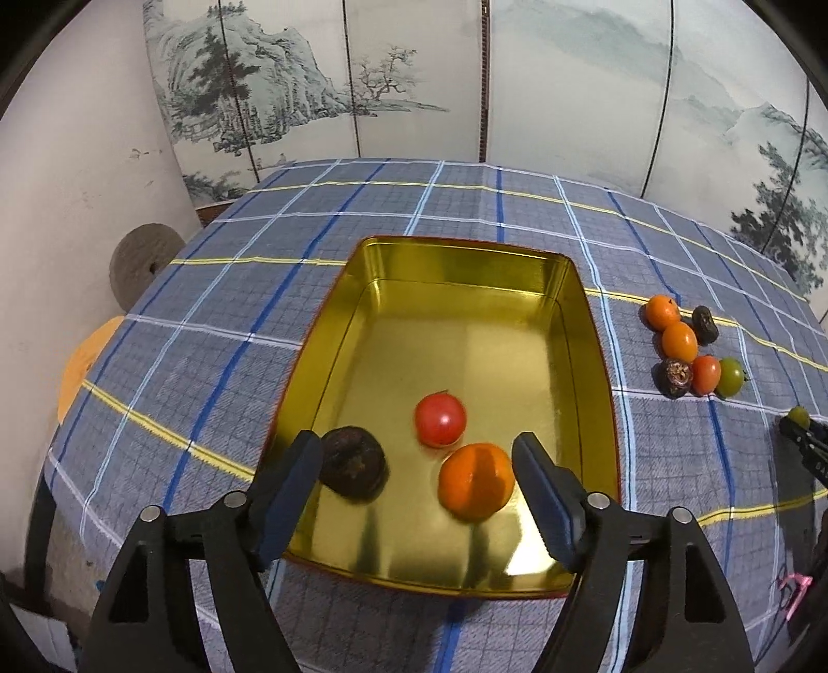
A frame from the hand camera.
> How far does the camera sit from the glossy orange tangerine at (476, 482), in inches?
Its depth is about 5.6 in.
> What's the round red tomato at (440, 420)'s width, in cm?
It's about 3.0 cm across.
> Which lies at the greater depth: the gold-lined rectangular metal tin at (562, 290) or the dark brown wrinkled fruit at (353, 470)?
The gold-lined rectangular metal tin is deeper.
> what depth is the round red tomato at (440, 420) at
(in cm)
The depth is 17.2 cm.
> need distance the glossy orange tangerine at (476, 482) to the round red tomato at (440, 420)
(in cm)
Straight line: 4.2 cm.
